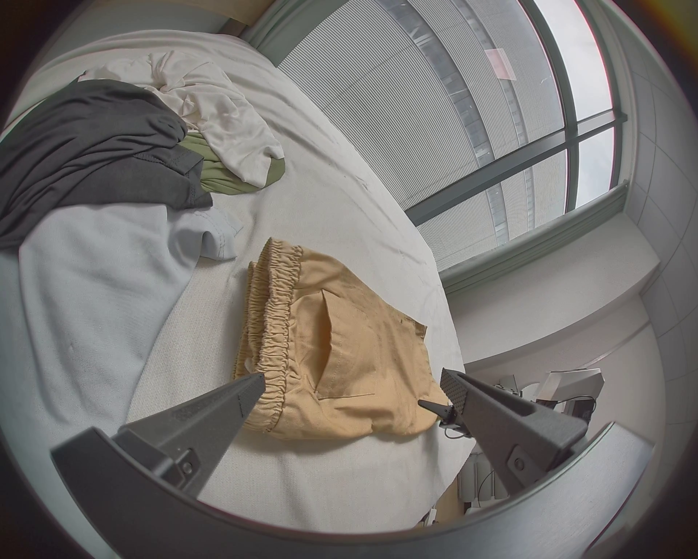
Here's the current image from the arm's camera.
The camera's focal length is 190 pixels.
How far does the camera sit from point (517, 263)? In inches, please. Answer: 58.5in or so.
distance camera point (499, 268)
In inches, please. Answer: Around 61.3in.
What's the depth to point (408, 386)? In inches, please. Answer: That's 12.5in.
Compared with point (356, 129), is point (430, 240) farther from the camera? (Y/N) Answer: Y
